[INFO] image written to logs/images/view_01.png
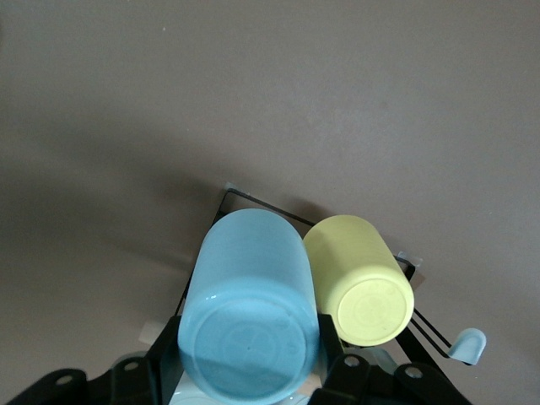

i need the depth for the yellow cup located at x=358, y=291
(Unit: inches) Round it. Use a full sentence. The image puts the yellow cup located at x=358, y=291 at a depth of 8in.
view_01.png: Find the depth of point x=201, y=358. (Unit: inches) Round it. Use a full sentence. Point x=201, y=358 sits 5in from the camera.
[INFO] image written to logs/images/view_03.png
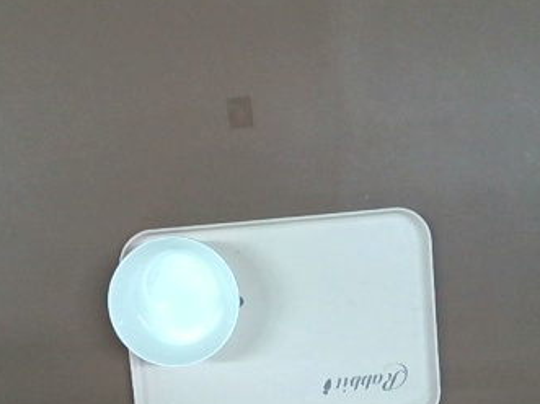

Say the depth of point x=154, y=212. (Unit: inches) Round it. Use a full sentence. The distance from the camera to point x=154, y=212 is 24in.
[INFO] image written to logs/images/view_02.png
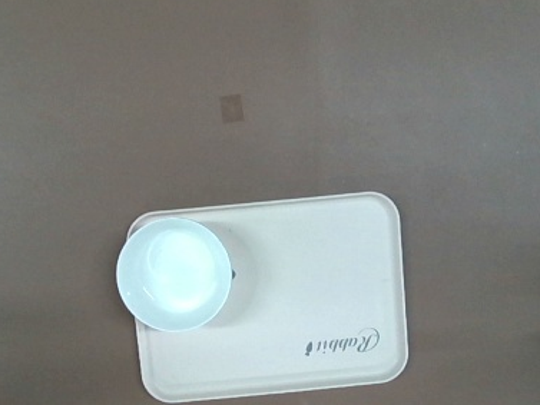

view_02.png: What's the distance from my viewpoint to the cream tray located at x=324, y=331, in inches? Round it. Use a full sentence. From the lens, the cream tray located at x=324, y=331 is about 25in away.
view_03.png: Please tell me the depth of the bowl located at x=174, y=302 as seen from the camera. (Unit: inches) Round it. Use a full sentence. As far as I can tell, the bowl located at x=174, y=302 is 24in from the camera.
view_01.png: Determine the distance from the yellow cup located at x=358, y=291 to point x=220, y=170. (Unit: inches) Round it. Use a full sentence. A string stretched from the yellow cup located at x=358, y=291 to point x=220, y=170 would measure 8in.
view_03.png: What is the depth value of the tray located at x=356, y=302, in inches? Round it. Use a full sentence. From the lens, the tray located at x=356, y=302 is about 25in away.
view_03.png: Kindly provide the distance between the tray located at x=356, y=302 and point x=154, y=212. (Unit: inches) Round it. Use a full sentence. The tray located at x=356, y=302 and point x=154, y=212 are 9in apart.
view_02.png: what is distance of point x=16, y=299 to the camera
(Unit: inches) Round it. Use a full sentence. From the lens, point x=16, y=299 is about 24in away.
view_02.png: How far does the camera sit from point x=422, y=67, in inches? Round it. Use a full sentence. Point x=422, y=67 appears at a camera distance of 25in.
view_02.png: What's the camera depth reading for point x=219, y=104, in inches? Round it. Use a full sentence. Point x=219, y=104 is at a depth of 25in.
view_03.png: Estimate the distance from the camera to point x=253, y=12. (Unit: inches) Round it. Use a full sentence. Point x=253, y=12 has a depth from the camera of 25in.
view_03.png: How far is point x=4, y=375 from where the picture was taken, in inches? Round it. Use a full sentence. Point x=4, y=375 appears at a camera distance of 24in.
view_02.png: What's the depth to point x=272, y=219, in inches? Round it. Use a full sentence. The estimated depth of point x=272, y=219 from the camera is 25in.
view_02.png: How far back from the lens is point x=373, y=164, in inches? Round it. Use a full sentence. As far as I can tell, point x=373, y=164 is 25in from the camera.
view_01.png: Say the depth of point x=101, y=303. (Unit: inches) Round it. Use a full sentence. The estimated depth of point x=101, y=303 from the camera is 14in.
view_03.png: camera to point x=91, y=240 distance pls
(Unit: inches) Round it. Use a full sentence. The image puts point x=91, y=240 at a depth of 24in.
